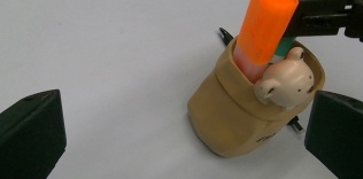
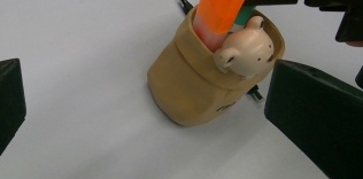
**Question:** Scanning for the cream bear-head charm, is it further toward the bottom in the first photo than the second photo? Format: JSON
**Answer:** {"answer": "yes"}

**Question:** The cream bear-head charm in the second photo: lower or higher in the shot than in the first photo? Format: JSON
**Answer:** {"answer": "higher"}

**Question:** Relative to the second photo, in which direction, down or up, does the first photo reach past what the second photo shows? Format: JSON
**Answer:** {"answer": "up"}

